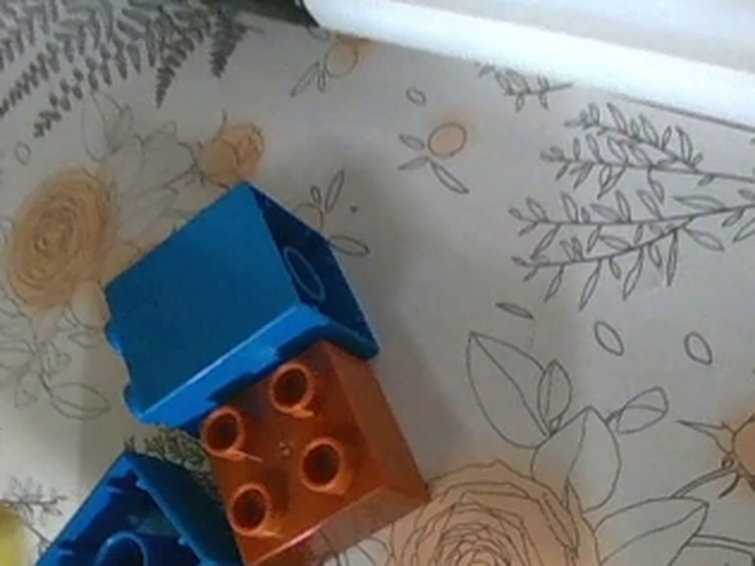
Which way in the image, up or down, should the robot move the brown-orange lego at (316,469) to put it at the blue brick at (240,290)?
up
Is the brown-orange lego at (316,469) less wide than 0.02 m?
no
